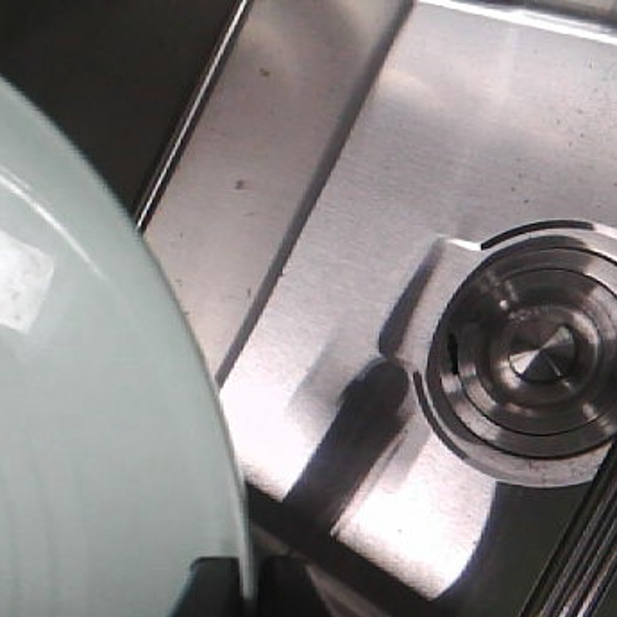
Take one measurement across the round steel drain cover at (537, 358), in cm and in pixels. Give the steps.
True size ≈ 13.5 cm
Endpoints: (482, 469), (602, 229)
Size in the image = √((602 − 482)² + (469 − 229)²) = 268 px
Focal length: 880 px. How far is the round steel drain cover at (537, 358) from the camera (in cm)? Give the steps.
Distance from the camera = focal length × true size / size in the image = 880 × 13.5 / 268 = 44.3 cm
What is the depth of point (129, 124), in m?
0.590
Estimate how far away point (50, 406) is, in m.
0.144
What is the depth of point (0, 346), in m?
0.147
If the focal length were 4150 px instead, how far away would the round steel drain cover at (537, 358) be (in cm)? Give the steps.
Distance from the camera = focal length × true size / size in the image = 4150 × 13.5 / 268 = 209.0 cm
